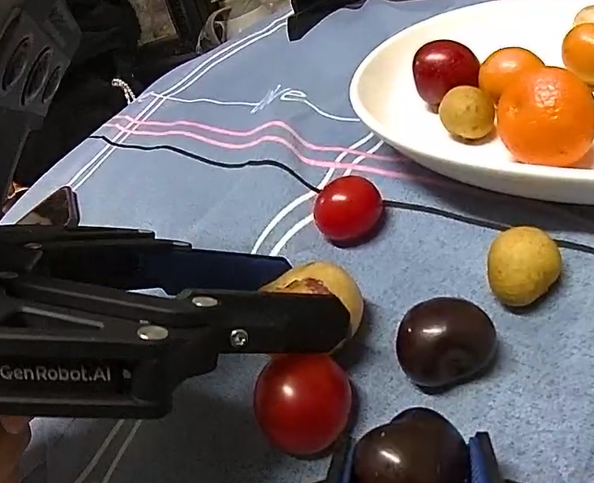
### In this picture, how far from the camera is the surface at [161, 69]? Use inches. A rough figure will do.
69 inches

### Assess if the surface at [59, 27] is at a larger distance from the camera than the surface at [89, 77]. (Y/N)
N

### Looking at this photo, is the surface at [155, 96] farther from the camera than the surface at [545, 420]? (Y/N)
Y

### What's the camera depth reading for the surface at [560, 335]? Use inches. A rough figure will do.
5 inches

